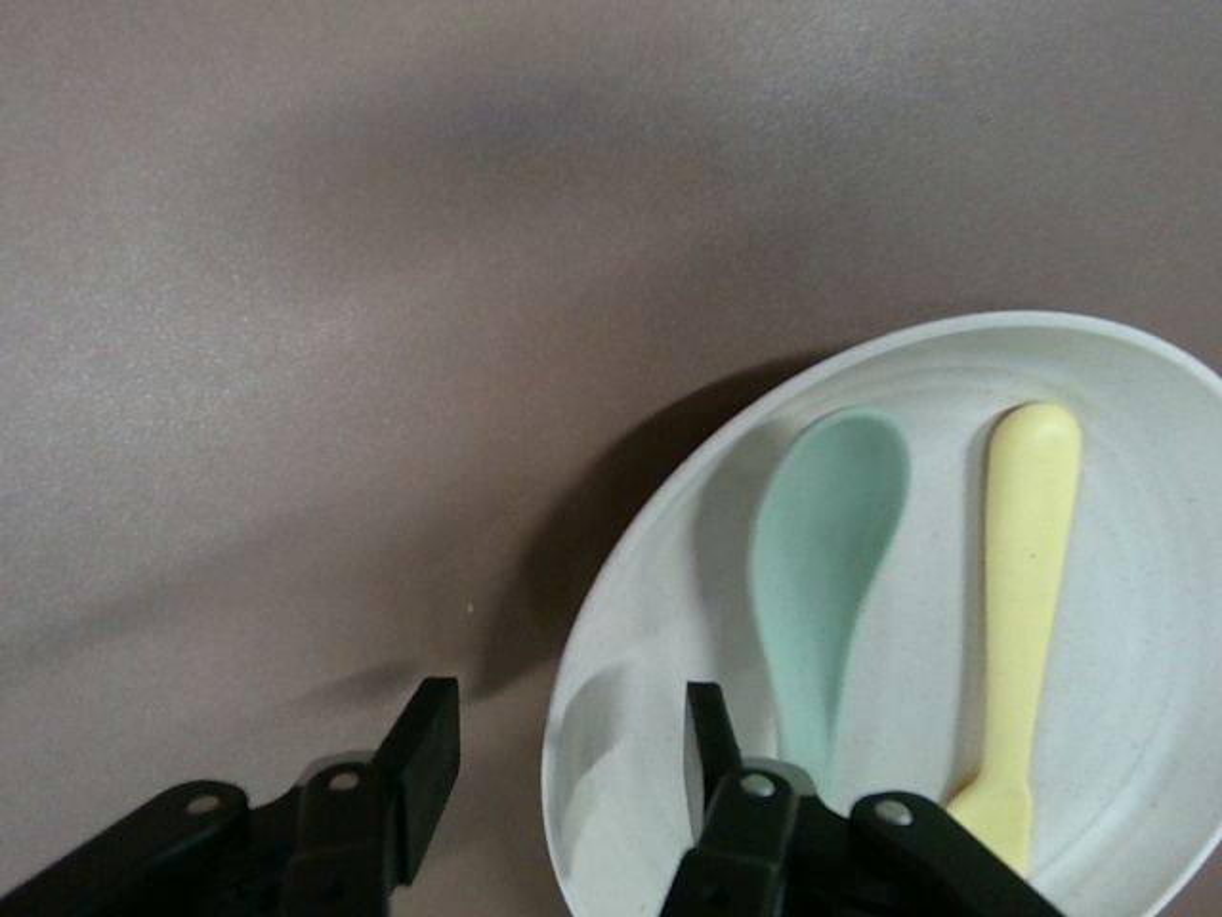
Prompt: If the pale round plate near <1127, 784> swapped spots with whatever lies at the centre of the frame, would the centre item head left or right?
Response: Right.

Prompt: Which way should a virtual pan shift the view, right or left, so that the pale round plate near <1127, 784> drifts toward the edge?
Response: Left.

